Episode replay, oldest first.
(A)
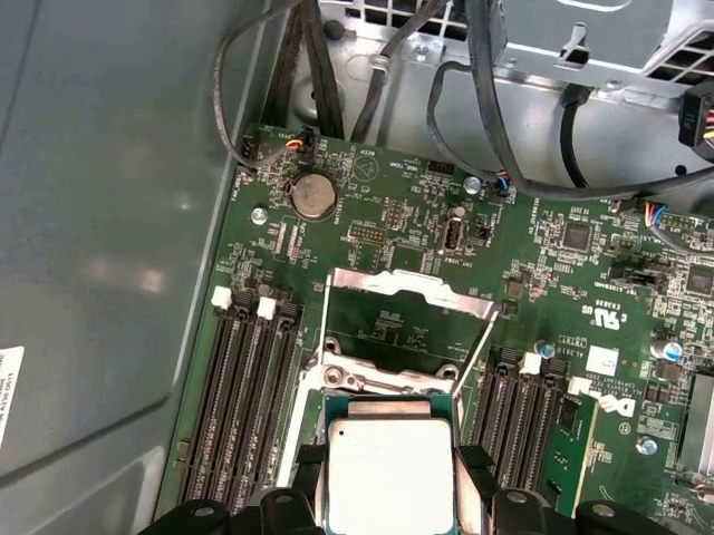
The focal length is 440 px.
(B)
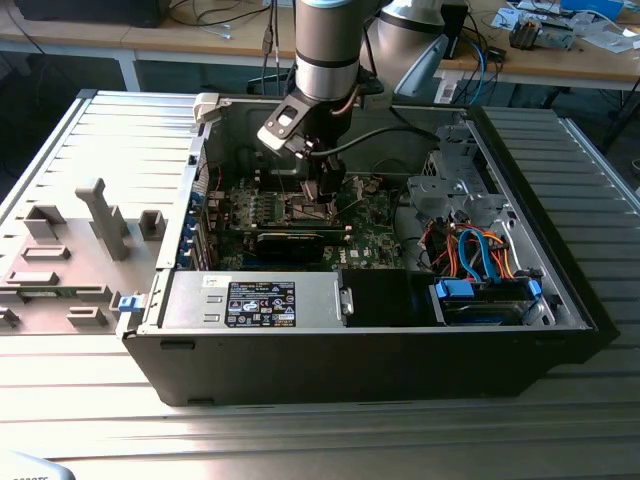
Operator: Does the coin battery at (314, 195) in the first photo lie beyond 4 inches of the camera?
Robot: Yes
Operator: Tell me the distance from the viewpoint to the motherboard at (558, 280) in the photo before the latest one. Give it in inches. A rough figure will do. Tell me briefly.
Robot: The depth is 8 inches.
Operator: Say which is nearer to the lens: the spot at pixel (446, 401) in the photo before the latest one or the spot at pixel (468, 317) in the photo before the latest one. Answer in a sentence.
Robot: The spot at pixel (446, 401) in the photo before the latest one is nearer the lens.
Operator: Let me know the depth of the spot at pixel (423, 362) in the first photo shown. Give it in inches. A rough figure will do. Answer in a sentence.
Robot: The camera is 8 inches from the spot at pixel (423, 362) in the first photo shown.
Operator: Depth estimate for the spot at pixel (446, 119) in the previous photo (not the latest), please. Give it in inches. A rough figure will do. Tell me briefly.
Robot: It's about 9 inches away.
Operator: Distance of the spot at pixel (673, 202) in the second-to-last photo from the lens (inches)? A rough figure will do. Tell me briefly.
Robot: Around 8 inches.
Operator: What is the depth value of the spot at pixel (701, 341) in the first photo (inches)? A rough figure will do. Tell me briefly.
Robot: I'd say 8 inches.
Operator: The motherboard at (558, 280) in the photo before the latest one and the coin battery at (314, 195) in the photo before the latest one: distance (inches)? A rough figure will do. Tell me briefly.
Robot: I get 5 inches.
